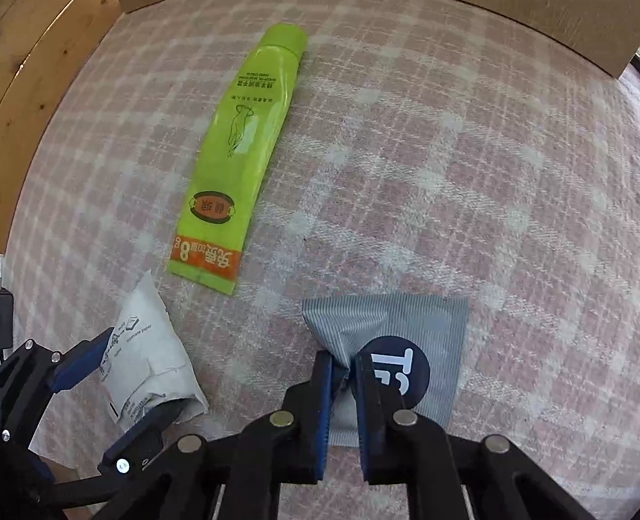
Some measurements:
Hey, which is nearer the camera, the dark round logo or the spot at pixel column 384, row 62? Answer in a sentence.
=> That would be the dark round logo.
